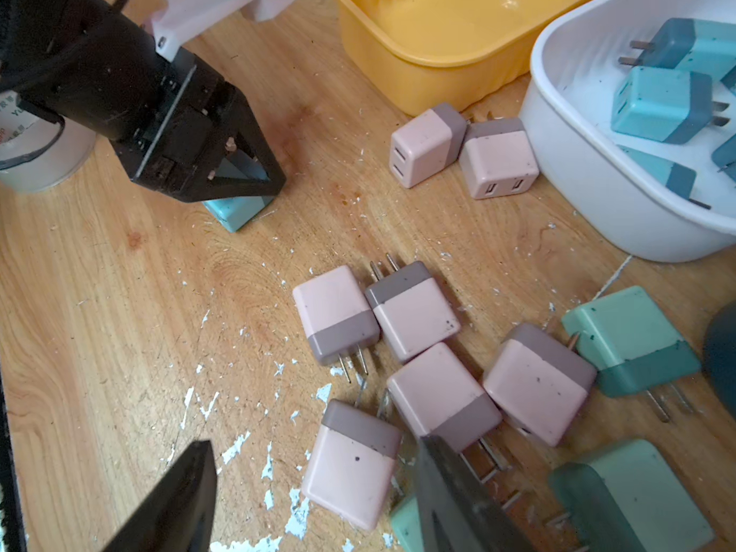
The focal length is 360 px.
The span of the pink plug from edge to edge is 4.1 centimetres.
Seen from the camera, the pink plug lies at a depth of 17.8 centimetres.
